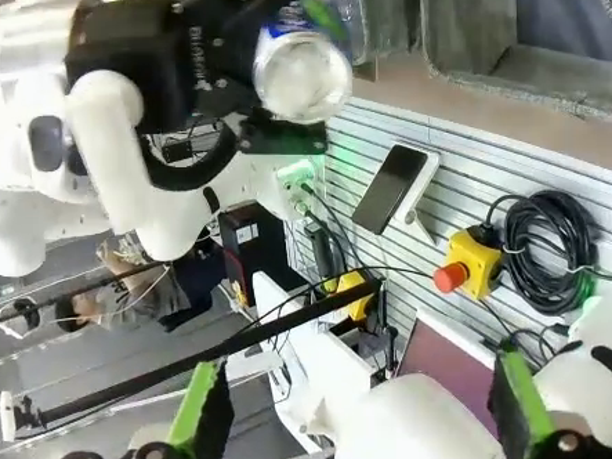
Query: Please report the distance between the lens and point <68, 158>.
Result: 24.6 centimetres
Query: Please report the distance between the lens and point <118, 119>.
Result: 22.5 centimetres
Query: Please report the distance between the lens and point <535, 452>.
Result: 8.7 centimetres
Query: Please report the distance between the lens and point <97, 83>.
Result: 22.2 centimetres
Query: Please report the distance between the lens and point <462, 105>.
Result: 49.8 centimetres
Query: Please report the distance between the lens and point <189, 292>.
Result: 299.2 centimetres
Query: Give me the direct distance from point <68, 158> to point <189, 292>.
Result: 284.0 centimetres
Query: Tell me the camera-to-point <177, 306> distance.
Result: 311.0 centimetres
